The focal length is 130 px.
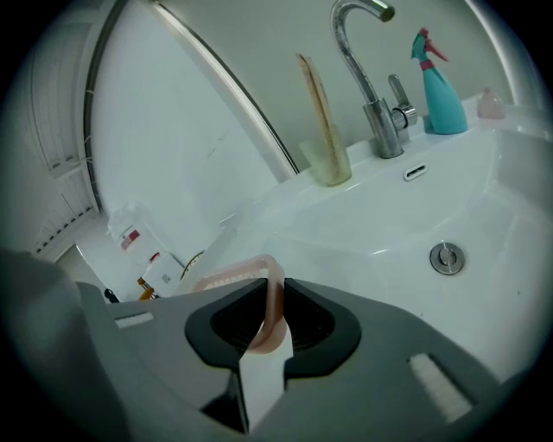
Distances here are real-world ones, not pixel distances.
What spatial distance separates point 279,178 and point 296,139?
7.40 inches

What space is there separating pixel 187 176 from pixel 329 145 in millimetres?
474

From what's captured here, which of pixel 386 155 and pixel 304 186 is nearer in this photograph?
pixel 386 155

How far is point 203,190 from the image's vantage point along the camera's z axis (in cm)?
43.0

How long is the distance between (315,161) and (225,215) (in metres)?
0.368

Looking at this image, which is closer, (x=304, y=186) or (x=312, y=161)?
(x=312, y=161)

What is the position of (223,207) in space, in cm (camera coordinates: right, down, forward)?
(-19.1, -3.6, 44.6)

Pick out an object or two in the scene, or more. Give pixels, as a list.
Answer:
- drain (445, 257)

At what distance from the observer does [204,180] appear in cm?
40.6

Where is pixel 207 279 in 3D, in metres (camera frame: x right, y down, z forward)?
(-0.083, 0.075, 0.138)

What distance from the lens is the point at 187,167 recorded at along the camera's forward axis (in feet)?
1.289

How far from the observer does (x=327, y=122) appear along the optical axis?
0.171 metres

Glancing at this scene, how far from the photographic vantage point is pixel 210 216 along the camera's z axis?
0.490 m

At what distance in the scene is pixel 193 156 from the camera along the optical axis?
0.365 metres

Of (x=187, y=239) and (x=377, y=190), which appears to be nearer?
(x=377, y=190)

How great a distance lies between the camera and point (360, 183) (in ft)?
0.660

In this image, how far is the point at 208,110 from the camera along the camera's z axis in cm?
27.5

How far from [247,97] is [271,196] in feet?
1.269
